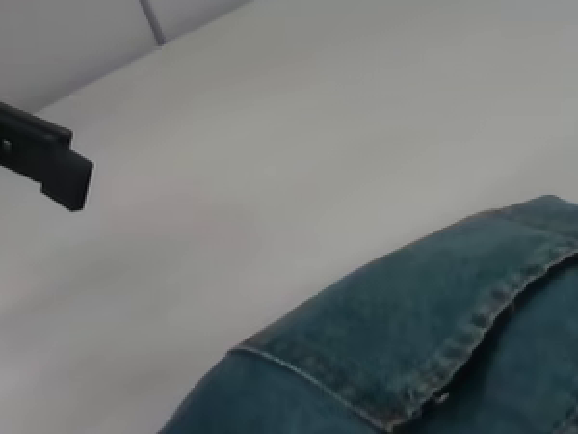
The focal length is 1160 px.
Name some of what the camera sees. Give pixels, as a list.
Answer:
- shorts (499,433)

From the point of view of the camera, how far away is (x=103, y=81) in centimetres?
87.1

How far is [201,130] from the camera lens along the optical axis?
0.725m

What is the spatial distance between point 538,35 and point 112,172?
265 millimetres

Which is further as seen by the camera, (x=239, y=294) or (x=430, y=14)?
(x=430, y=14)

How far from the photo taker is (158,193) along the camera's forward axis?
66.7 centimetres

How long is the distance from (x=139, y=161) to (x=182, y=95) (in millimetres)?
86

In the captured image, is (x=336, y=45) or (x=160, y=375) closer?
(x=160, y=375)

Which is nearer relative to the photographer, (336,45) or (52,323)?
(52,323)

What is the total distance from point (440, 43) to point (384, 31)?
0.058 metres

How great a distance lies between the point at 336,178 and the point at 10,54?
0.352m

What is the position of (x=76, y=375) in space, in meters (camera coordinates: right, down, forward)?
(-0.097, 0.072, 0.533)

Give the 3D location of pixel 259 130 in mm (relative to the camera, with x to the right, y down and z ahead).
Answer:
(-18, -52, 693)

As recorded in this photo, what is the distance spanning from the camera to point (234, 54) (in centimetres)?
82.1

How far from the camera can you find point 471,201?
54.0 cm

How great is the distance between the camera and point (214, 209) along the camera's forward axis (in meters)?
0.623

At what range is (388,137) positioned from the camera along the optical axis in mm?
622

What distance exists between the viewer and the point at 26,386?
21.26 inches
